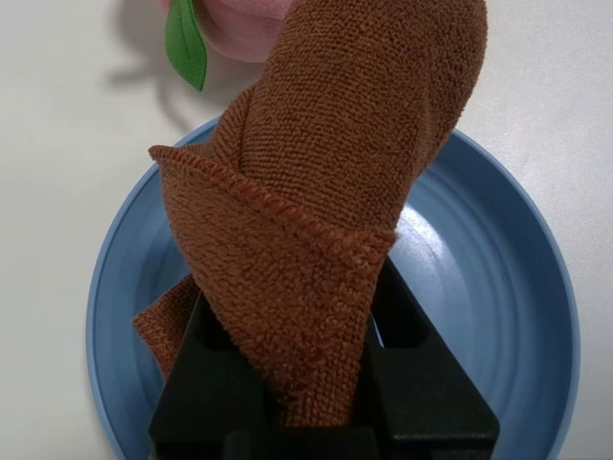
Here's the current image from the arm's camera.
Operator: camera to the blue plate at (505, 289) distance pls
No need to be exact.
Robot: 199 mm
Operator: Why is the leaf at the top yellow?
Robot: The leaf at the top is green, not yellow.
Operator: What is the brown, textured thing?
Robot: A folded cloth
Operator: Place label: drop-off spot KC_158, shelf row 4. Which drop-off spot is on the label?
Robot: KC_158
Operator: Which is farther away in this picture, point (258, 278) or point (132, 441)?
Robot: point (132, 441)
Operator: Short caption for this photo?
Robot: Gripper holding a cloth over a plate
